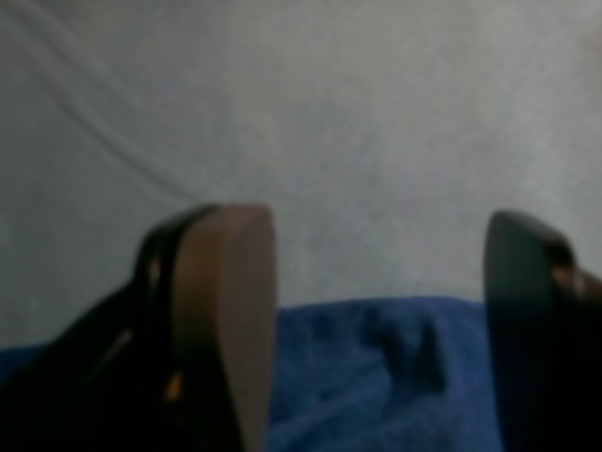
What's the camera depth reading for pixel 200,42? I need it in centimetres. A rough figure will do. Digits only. 26
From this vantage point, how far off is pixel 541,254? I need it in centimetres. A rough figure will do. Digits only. 8
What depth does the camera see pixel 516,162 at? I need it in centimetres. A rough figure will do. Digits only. 24
